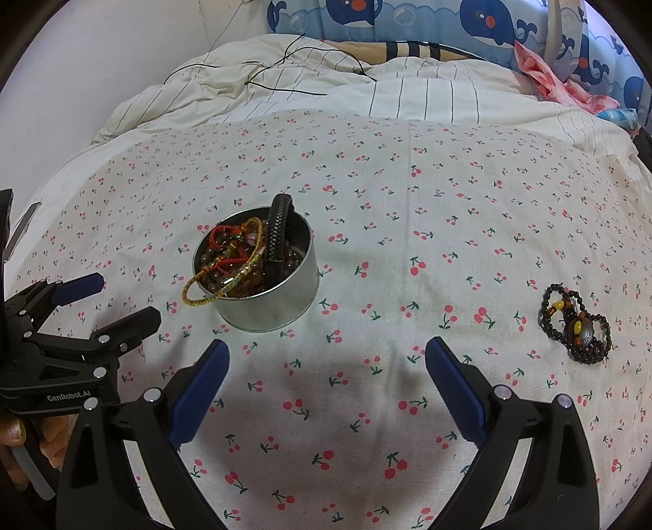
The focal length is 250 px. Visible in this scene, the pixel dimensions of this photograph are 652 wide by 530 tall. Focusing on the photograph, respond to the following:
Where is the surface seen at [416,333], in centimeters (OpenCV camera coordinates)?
(6.2, 4.1, 16.3)

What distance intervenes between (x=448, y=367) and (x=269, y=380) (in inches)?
4.70

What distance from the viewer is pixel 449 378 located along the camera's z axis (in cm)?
8.5

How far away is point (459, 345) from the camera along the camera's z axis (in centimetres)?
15.2

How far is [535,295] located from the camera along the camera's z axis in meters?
0.16

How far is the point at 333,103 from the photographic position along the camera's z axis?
42.5cm

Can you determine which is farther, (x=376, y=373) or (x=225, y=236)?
(x=225, y=236)

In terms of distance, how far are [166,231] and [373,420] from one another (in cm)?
29.9

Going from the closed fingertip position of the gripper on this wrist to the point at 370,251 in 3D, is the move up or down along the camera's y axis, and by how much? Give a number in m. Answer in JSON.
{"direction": "up", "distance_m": 0.056}

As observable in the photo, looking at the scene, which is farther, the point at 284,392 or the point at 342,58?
the point at 342,58

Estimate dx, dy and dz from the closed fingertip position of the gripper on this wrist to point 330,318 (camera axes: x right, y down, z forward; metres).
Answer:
(0.001, -0.004, 0.051)

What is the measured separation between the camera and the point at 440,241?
0.21 metres

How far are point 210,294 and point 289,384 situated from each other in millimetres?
82

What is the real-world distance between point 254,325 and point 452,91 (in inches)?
22.15

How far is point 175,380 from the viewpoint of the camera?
7.5 centimetres

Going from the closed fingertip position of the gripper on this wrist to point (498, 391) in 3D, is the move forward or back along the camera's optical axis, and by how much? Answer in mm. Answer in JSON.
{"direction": "back", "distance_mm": 65}

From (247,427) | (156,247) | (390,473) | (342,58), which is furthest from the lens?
(342,58)

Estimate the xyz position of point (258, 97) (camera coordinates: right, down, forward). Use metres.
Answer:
(-0.196, -0.500, 0.563)

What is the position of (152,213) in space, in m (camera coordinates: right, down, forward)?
(-0.256, -0.088, 0.294)

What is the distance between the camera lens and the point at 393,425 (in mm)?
130

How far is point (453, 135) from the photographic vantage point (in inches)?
11.89

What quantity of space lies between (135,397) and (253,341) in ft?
0.43

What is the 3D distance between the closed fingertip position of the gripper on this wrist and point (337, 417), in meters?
0.06

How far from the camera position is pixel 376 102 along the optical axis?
0.41 meters

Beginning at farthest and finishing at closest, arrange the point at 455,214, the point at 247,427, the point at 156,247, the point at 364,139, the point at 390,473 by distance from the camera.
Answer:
the point at 364,139
the point at 156,247
the point at 455,214
the point at 247,427
the point at 390,473

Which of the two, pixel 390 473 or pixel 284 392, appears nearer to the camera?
pixel 390 473
